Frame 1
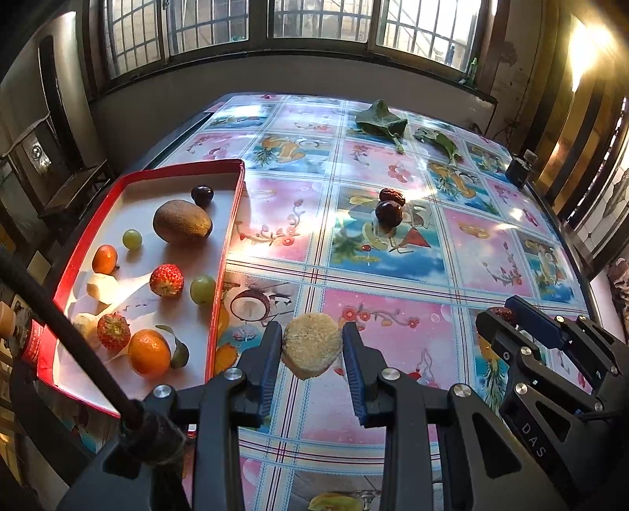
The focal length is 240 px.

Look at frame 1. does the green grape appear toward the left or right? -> left
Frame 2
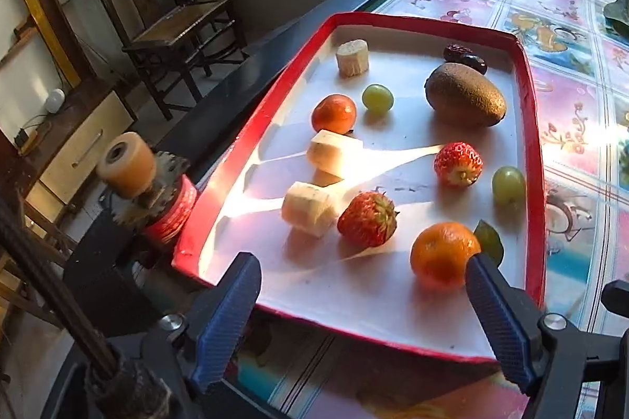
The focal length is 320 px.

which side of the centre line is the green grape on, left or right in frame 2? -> right
